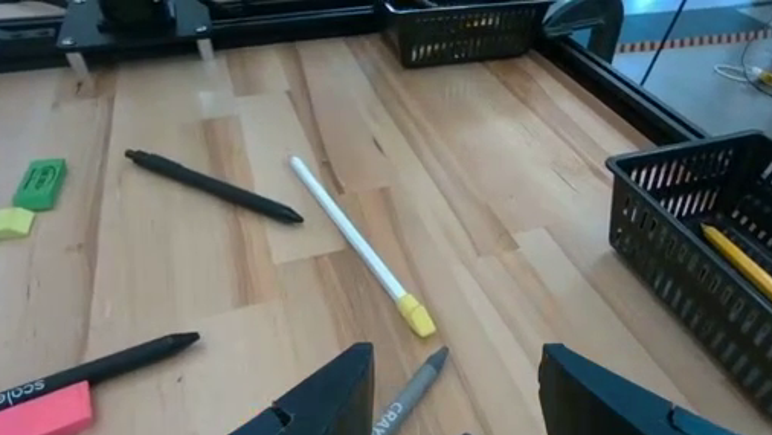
Is the horizontal gap from the pencil bin located at (730, 182) to the left edge bigger than half the image width? yes
A stop to keep the pink eraser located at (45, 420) from being shoved away by the gripper should go on which side of the pink eraser, left or right, in the camera's view? left
If you stood in front of the camera looking at it, would the pink eraser be on your left? no
In an unaltered print of this photo, which half, left or right, should you tell a friend to check for the part of the pencil bin located at (730, 182)? right
